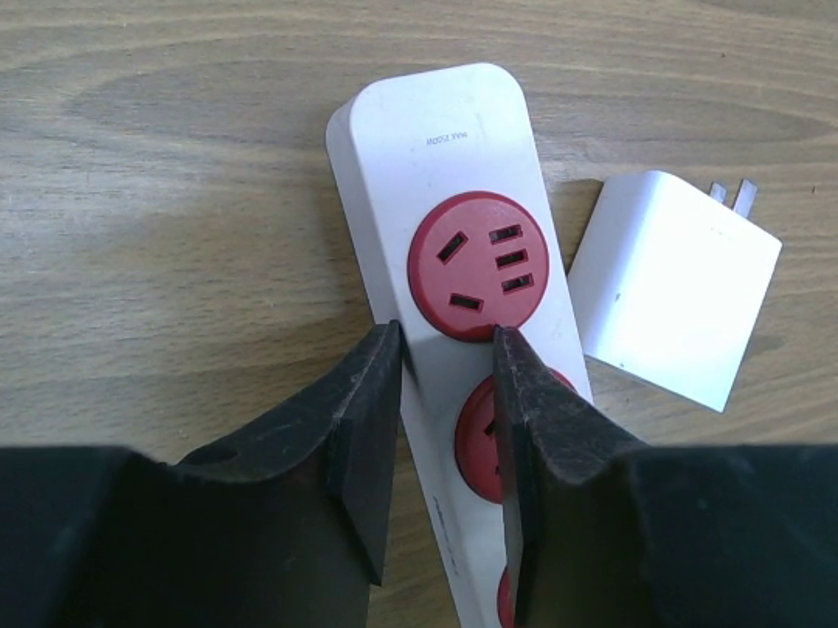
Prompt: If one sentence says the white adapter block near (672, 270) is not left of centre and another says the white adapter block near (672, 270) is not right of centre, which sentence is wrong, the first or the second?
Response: The second.

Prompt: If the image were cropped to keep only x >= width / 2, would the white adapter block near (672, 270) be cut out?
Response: No.

